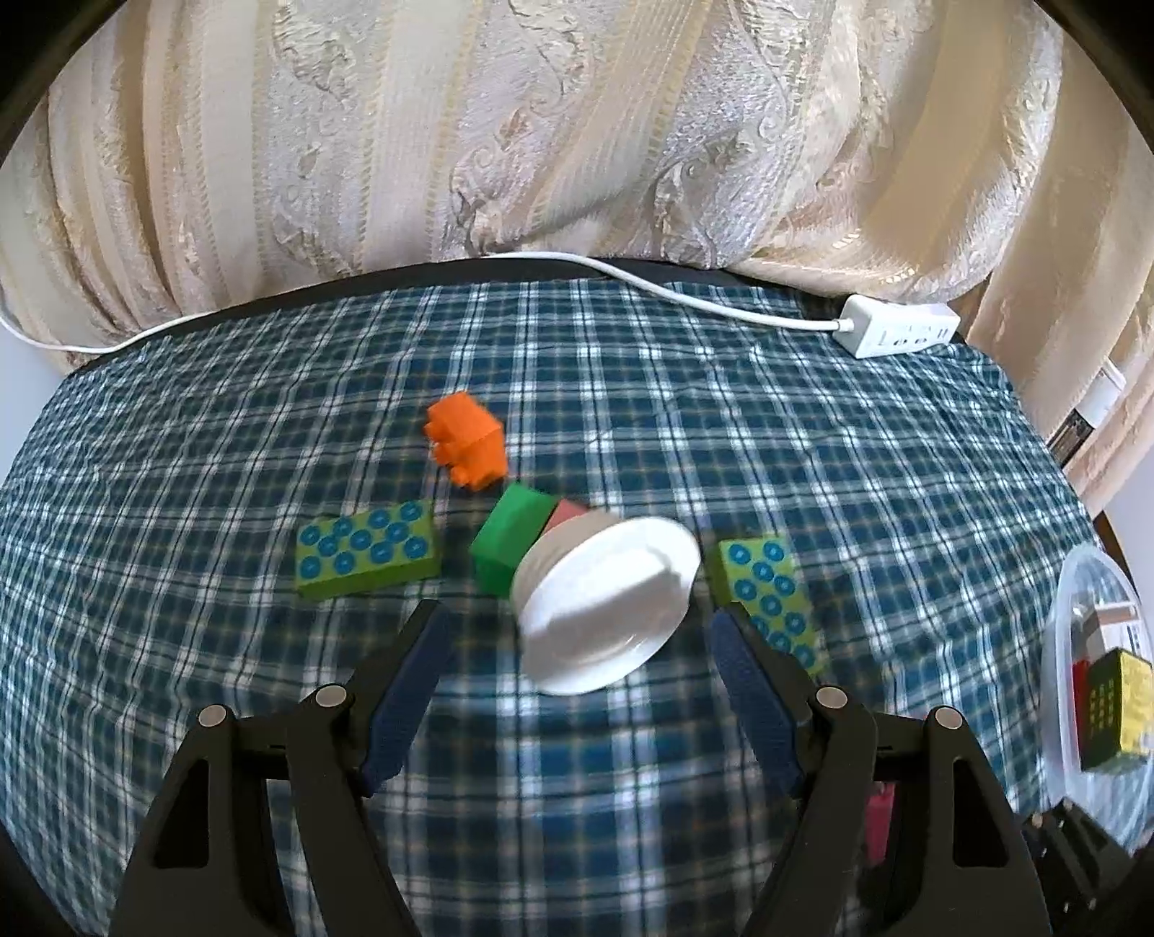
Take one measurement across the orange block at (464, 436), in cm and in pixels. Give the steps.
Actual span ~ 4.3 cm
Edge pixels: (443, 399), (491, 483)
Apparent span = sqrt((491 - 443)**2 + (483 - 399)**2) = 97 px
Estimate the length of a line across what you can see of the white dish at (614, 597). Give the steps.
Actual span ~ 6.6 cm
Edge pixels: (527, 675), (691, 534)
Apparent span = sqrt((691 - 527)**2 + (675 - 534)**2) = 216 px
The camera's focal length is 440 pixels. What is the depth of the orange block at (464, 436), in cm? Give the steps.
Depth = focal length * actual span / apparent span = 440 * 4.3 / 97 = 19.5 cm
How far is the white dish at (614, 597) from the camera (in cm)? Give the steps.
Depth = focal length * actual span / apparent span = 440 * 6.6 / 216 = 13.4 cm
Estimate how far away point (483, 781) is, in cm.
12.3
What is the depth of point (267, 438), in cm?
21.5
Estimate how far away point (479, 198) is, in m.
0.293
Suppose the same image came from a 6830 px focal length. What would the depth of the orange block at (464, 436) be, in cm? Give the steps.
Depth = focal length * actual span / apparent span = 6830 * 4.3 / 97 = 302.8 cm
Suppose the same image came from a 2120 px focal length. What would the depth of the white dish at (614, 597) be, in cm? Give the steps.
Depth = focal length * actual span / apparent span = 2120 * 6.6 / 216 = 64.8 cm
